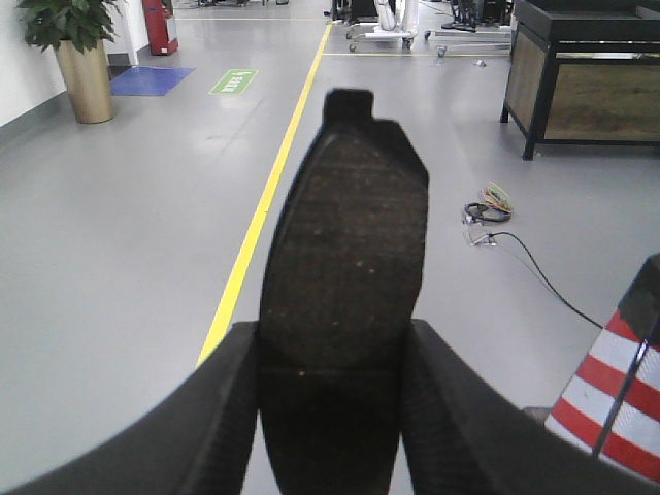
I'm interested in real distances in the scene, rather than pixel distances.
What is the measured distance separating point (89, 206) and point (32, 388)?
1119 millimetres

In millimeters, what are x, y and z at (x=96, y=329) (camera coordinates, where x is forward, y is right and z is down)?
(1663, -752, 318)

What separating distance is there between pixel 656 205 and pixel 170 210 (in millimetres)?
2192

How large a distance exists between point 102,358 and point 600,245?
6.107ft

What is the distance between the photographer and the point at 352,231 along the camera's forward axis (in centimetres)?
11.0

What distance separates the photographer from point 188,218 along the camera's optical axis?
227.2cm

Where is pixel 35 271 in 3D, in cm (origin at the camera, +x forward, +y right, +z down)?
(194.7, -111.0, 15.3)

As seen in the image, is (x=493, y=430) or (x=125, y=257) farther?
(x=125, y=257)

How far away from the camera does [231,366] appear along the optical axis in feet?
0.314

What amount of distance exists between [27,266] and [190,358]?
35.38 inches

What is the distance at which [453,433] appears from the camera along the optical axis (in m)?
0.077

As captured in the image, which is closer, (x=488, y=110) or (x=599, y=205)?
(x=599, y=205)

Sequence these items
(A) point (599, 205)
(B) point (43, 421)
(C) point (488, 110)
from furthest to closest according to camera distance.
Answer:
(C) point (488, 110), (A) point (599, 205), (B) point (43, 421)

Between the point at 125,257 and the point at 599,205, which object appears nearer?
the point at 125,257

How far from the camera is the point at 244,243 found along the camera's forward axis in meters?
2.077

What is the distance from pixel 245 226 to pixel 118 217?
1.951ft

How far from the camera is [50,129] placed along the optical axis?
3.264 m

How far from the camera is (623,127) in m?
2.658

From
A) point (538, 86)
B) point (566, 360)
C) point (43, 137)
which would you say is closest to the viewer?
point (566, 360)

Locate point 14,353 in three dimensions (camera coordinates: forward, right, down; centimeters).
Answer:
(158.1, -96.4, 37.5)

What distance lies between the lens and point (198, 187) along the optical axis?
8.294 feet

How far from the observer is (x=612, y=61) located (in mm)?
2486

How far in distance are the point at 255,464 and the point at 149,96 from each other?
3.282m
